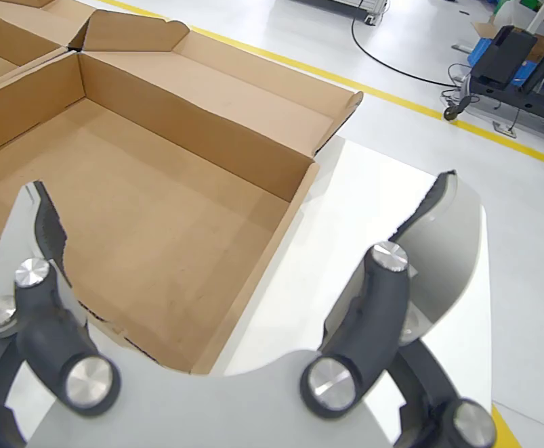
Prompt: What's the depth to pixel (53,178)? Use mm.
Response: 313mm.

Prompt: Find the distance between pixel (87,38) and the camera. Use mm.
Response: 342mm.

Prompt: Depth of pixel (0,90) from the viewer? Use mm.
Response: 279mm.

Prompt: distance pixel (0,90) and pixel (515,120)
Use mm.
Response: 2489mm.

Prompt: Find the real distance, not the image one, between pixel (163,246) and pixel (53,178). Use mm.
Response: 146mm.

